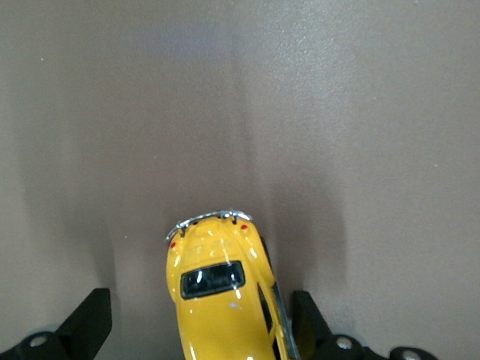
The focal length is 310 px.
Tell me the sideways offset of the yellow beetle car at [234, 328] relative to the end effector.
Right: 14 millimetres.
